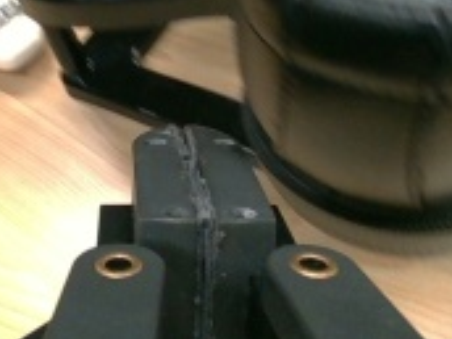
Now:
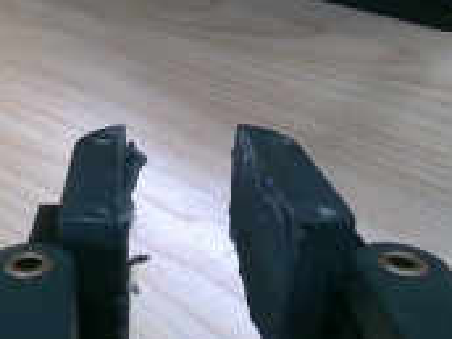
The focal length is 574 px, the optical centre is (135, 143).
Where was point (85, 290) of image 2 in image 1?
on the gripper
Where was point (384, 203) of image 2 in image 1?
out of view
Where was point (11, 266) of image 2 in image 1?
on the gripper
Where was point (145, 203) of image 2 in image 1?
out of view
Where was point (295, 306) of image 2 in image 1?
on the gripper
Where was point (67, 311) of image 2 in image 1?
on the gripper
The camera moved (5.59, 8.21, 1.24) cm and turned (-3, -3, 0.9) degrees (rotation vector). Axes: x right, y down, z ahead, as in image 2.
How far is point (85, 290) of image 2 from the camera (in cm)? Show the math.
In image 1: it moves with the camera, so can't triangulate
Estimated depth: about 7.8 cm
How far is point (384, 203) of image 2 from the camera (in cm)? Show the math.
In image 1: out of view, so can't triangulate
Estimated depth: about 18.7 cm
